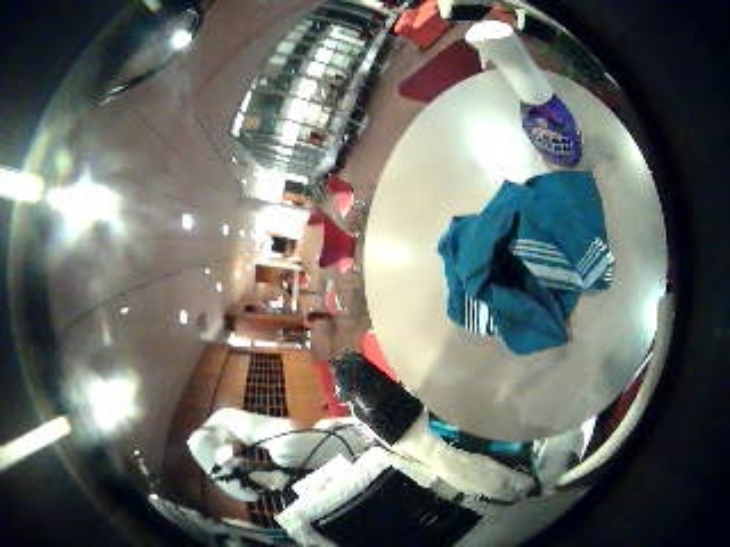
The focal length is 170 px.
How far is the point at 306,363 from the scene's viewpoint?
392.8cm

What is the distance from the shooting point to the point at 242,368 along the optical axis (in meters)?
3.101

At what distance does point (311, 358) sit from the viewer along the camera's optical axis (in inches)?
163.50

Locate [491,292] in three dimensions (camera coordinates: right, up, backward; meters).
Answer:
(0.177, -0.033, -0.207)

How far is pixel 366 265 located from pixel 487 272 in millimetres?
583

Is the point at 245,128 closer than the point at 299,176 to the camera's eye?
Yes

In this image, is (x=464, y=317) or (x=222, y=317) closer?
(x=464, y=317)

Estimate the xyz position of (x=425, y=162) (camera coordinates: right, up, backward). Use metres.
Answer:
(0.194, 0.336, -0.478)

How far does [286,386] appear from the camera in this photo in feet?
9.881

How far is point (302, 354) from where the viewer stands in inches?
167.44

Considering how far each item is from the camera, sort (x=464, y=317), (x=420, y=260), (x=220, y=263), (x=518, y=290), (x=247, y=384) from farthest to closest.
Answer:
(x=220, y=263) > (x=247, y=384) > (x=420, y=260) > (x=464, y=317) > (x=518, y=290)

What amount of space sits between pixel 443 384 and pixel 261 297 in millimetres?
6350

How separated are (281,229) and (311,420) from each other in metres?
5.050

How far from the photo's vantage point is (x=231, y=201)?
3490 millimetres

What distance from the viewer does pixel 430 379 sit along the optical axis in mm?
365

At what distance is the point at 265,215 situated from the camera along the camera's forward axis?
4.716 metres

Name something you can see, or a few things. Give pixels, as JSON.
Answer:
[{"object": "cloth", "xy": [530, 256]}, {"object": "bottle", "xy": [539, 110]}]

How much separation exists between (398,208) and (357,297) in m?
2.044
